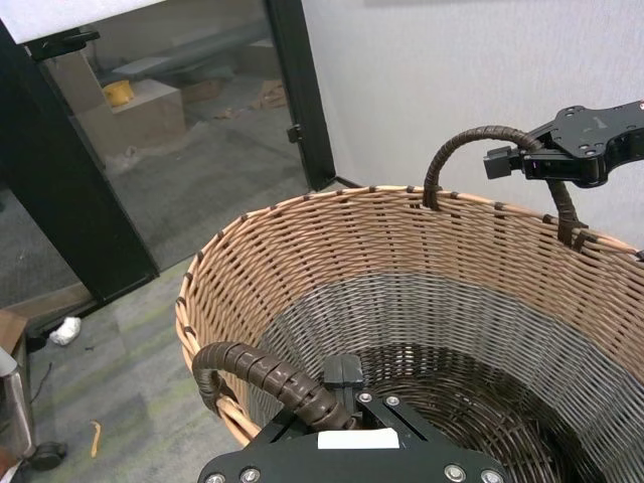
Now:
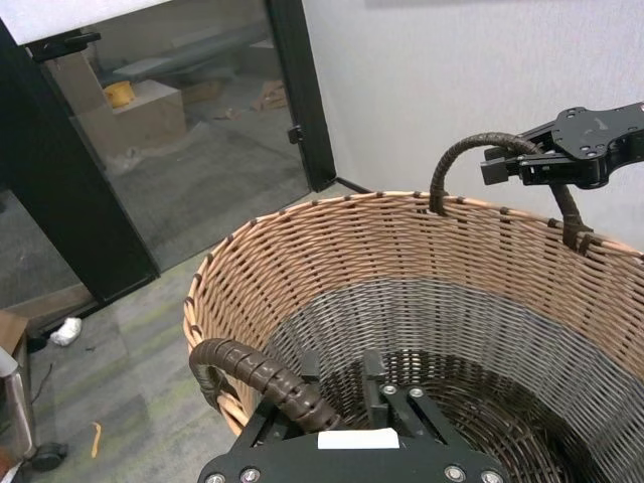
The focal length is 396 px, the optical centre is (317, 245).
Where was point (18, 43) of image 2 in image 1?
[17, 42]
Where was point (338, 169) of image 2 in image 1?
[337, 168]
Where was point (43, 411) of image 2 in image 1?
[43, 410]
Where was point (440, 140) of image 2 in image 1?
[439, 139]
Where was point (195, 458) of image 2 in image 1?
[195, 457]
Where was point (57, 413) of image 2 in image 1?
[57, 412]
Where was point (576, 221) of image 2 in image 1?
[571, 218]
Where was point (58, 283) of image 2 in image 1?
[58, 282]
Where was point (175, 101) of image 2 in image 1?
[174, 100]
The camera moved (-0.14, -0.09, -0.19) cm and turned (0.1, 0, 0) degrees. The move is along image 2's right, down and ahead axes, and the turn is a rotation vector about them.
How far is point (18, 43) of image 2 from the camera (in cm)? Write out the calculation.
Same point in image 1: (17, 42)
Lens distortion: small
Corrected for the turn = (17, 42) rotated by (-0.1, 0, 0) degrees = (17, 43)
Shift in x = 17 − 18 = -1 px, too small to triangulate
Depth ≈ 126.8 cm
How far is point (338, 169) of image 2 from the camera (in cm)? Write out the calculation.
Same point in image 1: (337, 168)
Lens distortion: small
Corrected for the turn = (337, 168) rotated by (-0.1, 0, 0) degrees = (337, 169)
Shift in x = 337 − 338 = -1 px, too small to triangulate
Depth ≈ 216.3 cm
